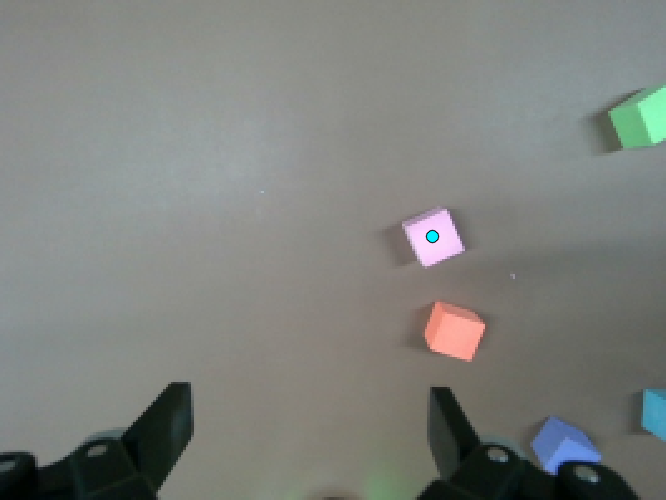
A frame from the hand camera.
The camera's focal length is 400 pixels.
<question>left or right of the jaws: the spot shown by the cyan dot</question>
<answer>Right</answer>
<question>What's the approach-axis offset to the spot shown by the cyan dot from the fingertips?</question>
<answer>15.4in</answer>
